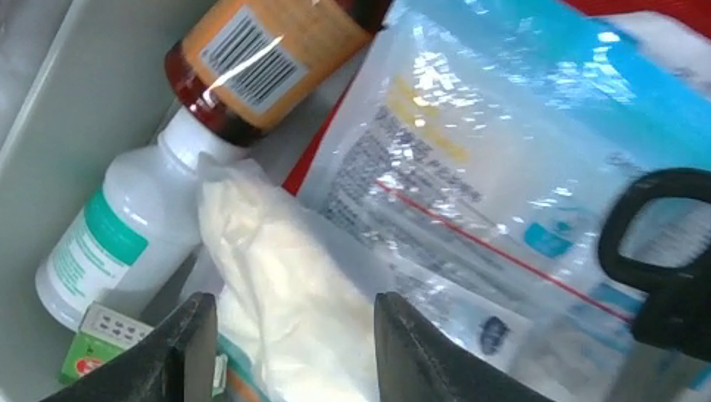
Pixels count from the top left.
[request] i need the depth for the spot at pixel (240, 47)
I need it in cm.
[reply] 19.9 cm
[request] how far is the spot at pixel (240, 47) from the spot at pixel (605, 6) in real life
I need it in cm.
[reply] 10.4 cm
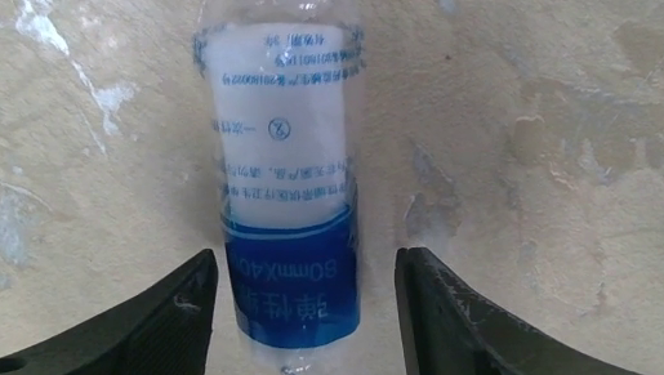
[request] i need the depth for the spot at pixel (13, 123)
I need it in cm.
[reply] 14.6 cm
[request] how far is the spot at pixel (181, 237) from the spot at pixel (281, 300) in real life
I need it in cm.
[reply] 4.5 cm
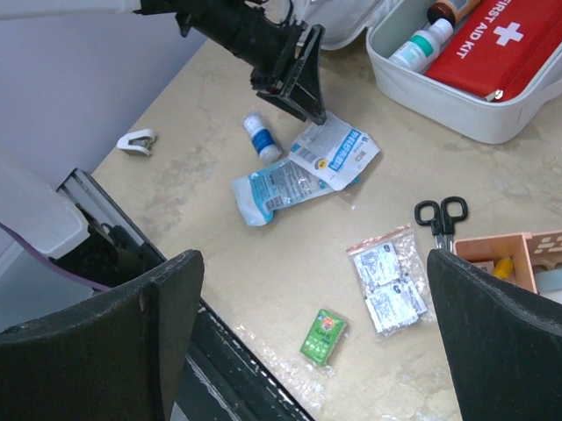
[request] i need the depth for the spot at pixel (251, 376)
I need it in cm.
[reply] 48.1 cm
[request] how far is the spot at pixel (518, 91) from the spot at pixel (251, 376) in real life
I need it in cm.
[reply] 48.7 cm
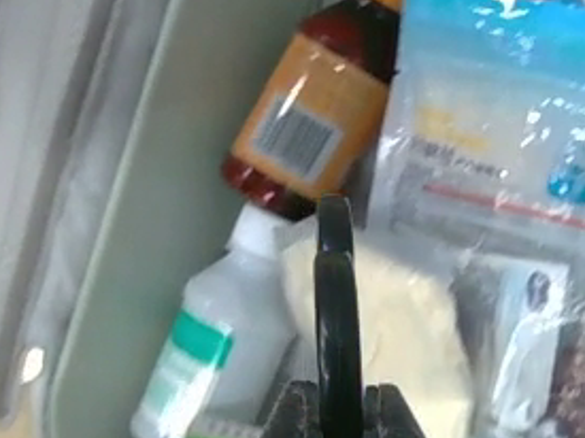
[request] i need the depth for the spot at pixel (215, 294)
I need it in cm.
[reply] 34.1 cm
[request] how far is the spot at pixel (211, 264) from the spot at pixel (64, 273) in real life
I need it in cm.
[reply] 5.4 cm
